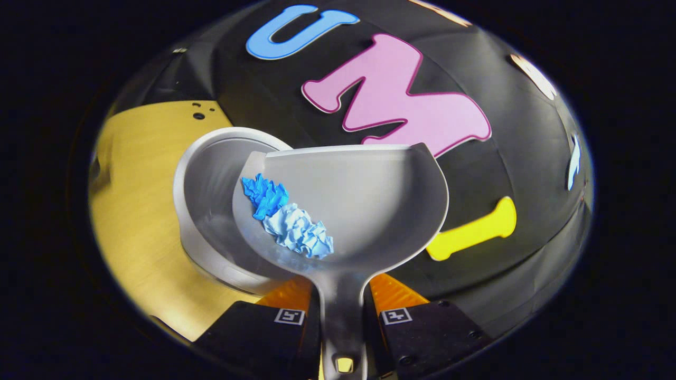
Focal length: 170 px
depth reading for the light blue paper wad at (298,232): 0.145 m
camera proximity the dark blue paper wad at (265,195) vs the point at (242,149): the dark blue paper wad at (265,195)
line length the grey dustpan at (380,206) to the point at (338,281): 0.087 m
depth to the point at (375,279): 0.107 m
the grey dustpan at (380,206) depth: 0.158 m
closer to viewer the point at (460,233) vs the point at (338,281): the point at (338,281)
